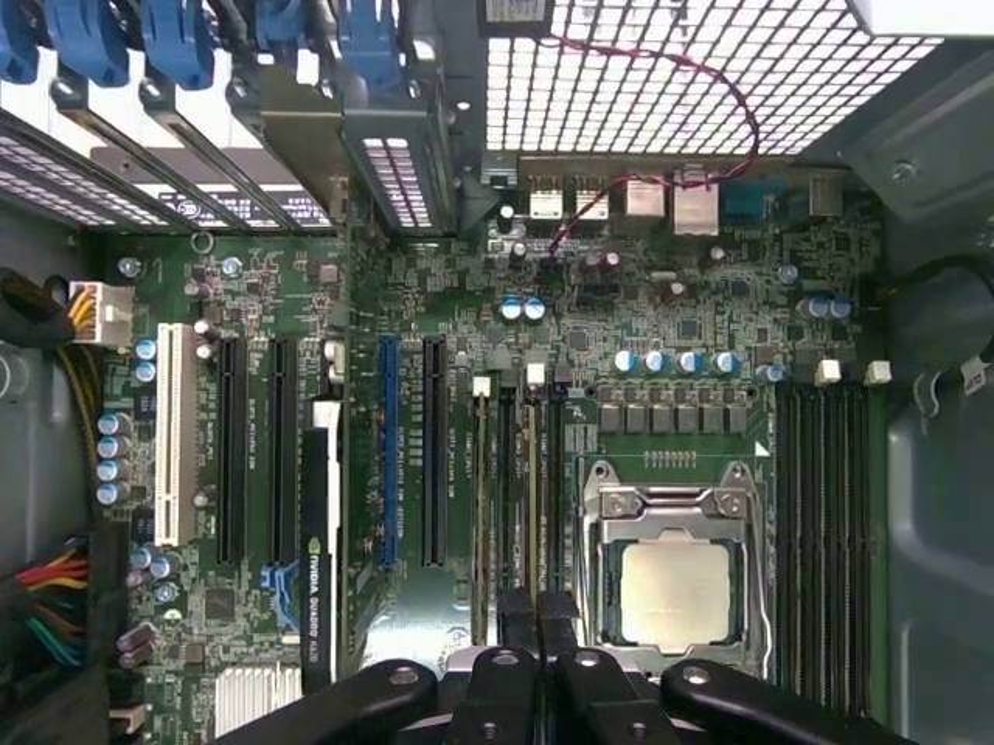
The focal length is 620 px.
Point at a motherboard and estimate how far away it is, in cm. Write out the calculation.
Pixel: (384, 435)
Edge pixels: (117, 479), (879, 440)
Span in pixels = √((879 − 117)² + (479 − 440)²) = 763 px
Physical span ≈ 31.1 cm
Distance from the camera = focal length × physical span ÷ span in pixels = 620 × 31.1 ÷ 763 = 25.3 cm
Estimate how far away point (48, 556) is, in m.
0.217
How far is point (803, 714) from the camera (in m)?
0.095
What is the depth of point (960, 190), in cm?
18.0
